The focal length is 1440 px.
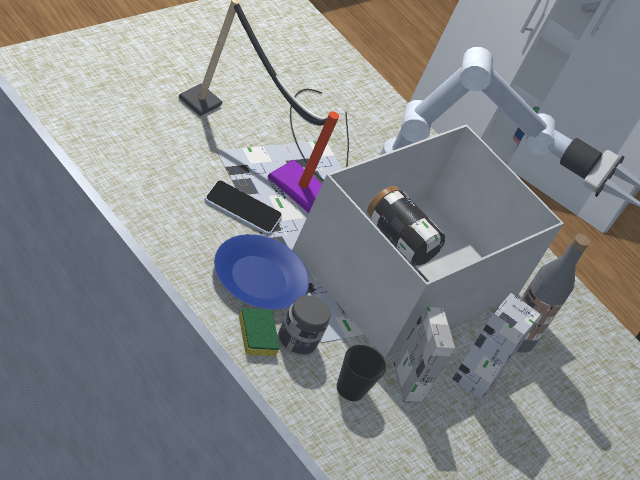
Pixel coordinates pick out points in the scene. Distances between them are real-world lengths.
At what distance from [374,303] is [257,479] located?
51.9 centimetres

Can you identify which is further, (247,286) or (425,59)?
(425,59)

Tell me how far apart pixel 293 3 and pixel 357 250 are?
37.26 inches

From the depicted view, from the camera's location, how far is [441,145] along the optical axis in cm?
298.1

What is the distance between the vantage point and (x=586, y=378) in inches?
115.06

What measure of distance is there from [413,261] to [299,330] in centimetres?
27.6

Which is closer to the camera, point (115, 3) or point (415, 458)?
point (415, 458)

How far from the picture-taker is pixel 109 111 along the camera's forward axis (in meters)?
3.006

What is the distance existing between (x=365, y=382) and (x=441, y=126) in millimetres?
2018

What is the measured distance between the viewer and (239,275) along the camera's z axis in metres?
2.799

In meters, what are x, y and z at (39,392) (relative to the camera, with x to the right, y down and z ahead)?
(-0.555, 0.301, 2.852)

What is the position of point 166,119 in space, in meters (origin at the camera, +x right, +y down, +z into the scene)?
(-0.324, -0.254, 3.046)

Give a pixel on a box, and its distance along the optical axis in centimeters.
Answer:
[496, 346], 269.9 centimeters

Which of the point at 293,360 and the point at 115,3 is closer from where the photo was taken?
the point at 293,360

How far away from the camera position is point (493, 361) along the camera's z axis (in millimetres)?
2721

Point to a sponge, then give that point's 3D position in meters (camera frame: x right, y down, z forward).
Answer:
(259, 332), at (-0.113, 0.172, 2.688)

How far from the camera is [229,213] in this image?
2.905 meters

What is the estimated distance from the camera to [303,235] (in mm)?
2856

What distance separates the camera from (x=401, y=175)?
2.962 meters
